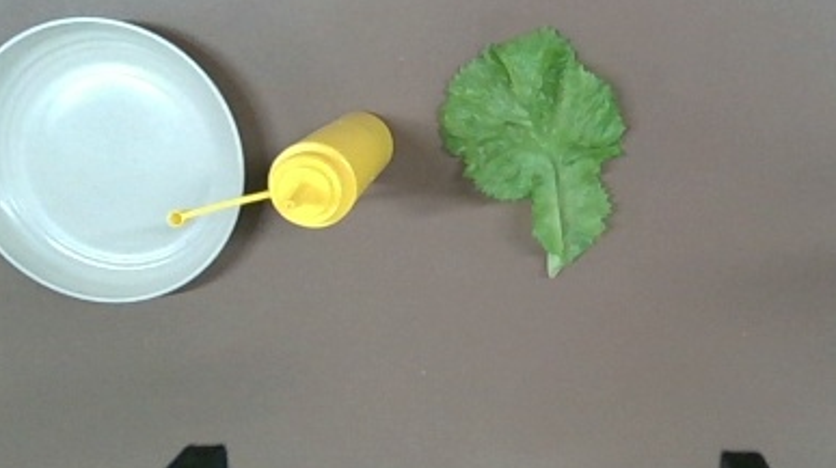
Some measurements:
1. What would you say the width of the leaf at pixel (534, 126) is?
5.5 inches
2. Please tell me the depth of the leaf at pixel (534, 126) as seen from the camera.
22.4 inches
